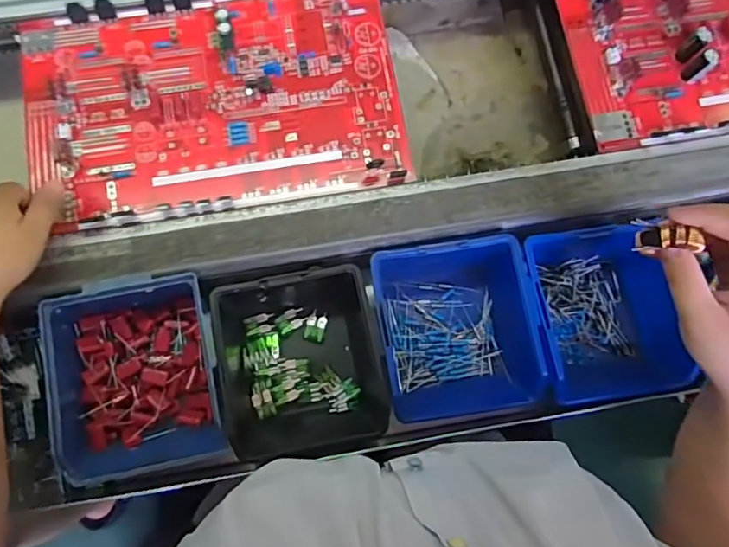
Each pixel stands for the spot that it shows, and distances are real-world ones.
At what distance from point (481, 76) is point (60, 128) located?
43.0cm

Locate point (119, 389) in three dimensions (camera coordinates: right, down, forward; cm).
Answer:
(-20.0, 9.4, 44.3)

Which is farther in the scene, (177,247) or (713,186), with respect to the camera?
(713,186)

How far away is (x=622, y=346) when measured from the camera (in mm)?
500

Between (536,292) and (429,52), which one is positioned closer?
(536,292)

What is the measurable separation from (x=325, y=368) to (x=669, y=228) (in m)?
0.276

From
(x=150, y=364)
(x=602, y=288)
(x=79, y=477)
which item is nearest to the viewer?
(x=79, y=477)

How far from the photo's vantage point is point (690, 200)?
49.6 centimetres

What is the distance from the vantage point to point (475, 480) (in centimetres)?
33.4

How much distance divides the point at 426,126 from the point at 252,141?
0.709 ft

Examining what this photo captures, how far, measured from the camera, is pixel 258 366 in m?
0.470

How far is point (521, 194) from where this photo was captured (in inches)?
18.21

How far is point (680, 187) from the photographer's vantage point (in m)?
0.489

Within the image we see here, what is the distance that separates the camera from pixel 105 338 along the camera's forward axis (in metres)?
0.454

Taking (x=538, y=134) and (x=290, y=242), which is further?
(x=538, y=134)

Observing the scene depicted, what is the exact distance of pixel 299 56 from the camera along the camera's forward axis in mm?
486

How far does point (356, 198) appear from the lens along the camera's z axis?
1.489 ft

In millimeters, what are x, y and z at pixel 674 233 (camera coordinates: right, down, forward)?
(179, -24, 333)

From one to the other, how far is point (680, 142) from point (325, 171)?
0.304 meters

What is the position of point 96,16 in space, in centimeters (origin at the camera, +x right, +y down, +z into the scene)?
(-23.8, -22.8, 47.5)

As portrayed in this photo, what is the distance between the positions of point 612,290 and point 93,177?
1.515ft

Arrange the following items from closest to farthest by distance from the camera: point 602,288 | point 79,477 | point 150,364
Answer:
point 79,477 < point 150,364 < point 602,288

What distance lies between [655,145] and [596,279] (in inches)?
4.93
